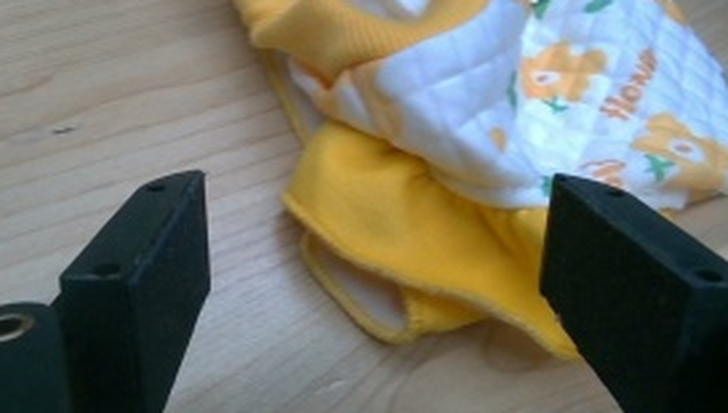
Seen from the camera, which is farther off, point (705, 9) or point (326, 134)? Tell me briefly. I'd go with point (705, 9).
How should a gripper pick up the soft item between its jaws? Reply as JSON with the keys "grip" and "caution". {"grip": "pinch a raised fold of the fabric between both jaws", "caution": "lift slowly so the cloth does not slip or snag"}
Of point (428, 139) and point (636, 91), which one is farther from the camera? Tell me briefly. The farther one is point (636, 91).
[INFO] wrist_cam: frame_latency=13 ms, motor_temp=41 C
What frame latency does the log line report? The log line reports a frame latency of 13 ms.
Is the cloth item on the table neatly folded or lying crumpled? It is lying crumpled.
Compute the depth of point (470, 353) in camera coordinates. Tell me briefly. 0.140 m.
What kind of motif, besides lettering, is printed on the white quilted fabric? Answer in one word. Flowers
